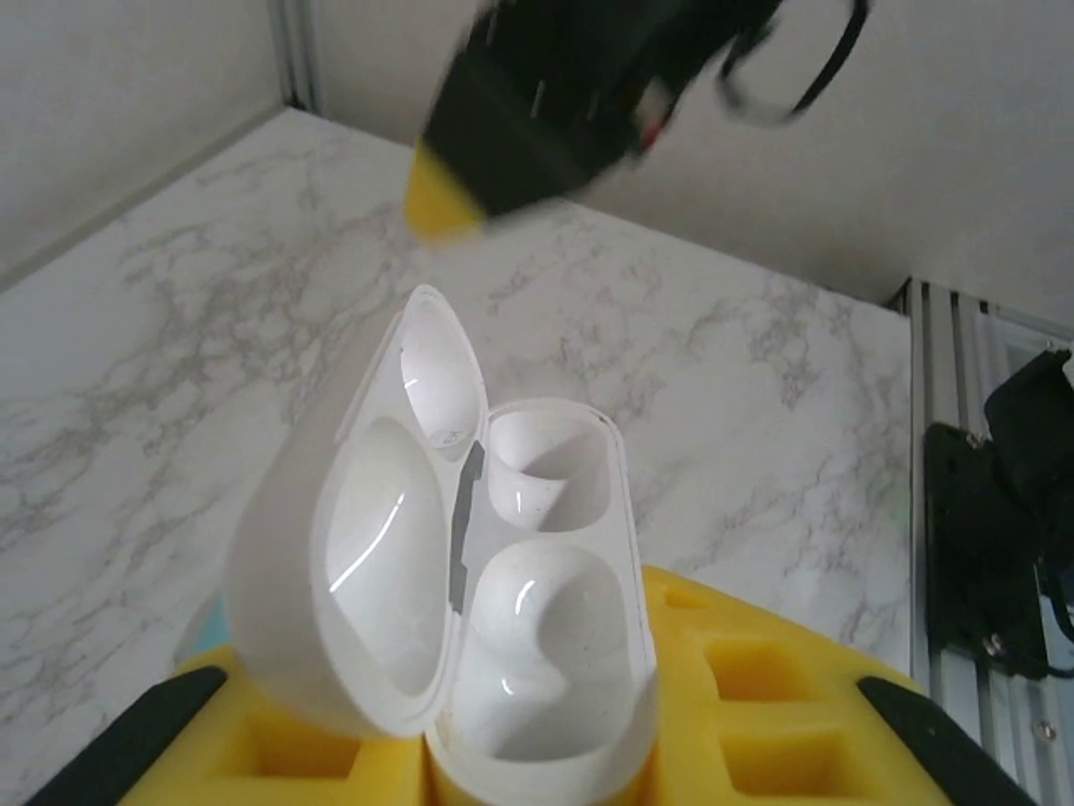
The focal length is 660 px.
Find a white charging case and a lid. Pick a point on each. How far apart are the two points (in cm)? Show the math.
White charging case: at (433, 571), depth: about 6.6 cm
Lid: at (344, 575), depth: about 5.6 cm
Difference across the image: about 0.6 cm
Depth difference = 6.6 - 5.6 = 1.0 cm
Total distance = sqrt(difference across the image^2 + depth difference^2) = sqrt(0.6^2 + 1.0^2) = 1.2 cm
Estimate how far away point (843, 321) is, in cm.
61.8
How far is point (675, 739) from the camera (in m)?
0.053
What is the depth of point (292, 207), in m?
0.622
